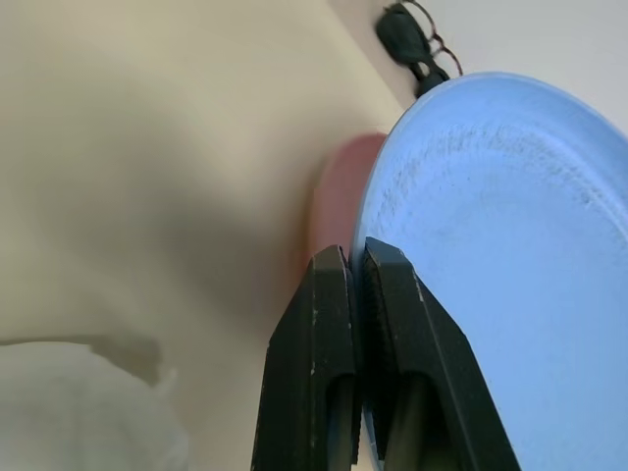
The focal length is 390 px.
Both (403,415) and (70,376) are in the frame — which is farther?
(70,376)

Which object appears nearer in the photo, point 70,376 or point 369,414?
point 369,414

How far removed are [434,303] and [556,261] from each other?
0.382 ft

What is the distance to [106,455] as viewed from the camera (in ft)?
0.383

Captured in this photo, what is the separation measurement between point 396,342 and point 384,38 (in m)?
0.515

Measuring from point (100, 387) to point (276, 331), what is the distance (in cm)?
8.9

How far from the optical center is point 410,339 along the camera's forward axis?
6.3cm

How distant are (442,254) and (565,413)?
2.68 inches

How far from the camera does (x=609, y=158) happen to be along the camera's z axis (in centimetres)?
17.7

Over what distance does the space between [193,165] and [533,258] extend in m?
0.154

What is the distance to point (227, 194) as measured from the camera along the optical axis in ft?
0.634

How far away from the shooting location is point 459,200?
0.145 m

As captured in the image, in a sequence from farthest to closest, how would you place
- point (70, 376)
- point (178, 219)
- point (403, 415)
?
point (178, 219), point (70, 376), point (403, 415)

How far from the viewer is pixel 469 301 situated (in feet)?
0.421

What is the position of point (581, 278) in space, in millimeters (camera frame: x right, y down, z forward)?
(113, 19, 159)

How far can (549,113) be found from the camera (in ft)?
0.536

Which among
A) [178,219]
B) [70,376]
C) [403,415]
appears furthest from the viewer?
[178,219]

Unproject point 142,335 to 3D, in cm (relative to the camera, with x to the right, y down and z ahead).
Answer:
(-6.0, 3.7, 13.9)

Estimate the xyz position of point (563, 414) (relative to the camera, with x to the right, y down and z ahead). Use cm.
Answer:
(8.6, 6.1, 12.9)

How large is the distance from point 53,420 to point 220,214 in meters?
0.103

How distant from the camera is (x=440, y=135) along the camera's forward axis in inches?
5.50

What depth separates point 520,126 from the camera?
0.161 m

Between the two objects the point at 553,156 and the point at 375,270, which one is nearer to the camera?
the point at 375,270
